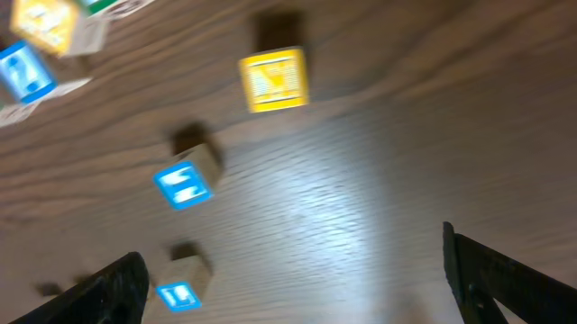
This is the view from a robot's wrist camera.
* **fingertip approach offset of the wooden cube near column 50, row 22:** 102 mm
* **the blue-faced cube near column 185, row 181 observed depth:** 192 mm
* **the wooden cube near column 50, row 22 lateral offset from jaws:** 128 mm left
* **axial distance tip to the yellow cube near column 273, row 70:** 90 mm
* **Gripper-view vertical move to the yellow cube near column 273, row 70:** up
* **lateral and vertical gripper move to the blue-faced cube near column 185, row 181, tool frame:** 66 mm left, then 21 mm down
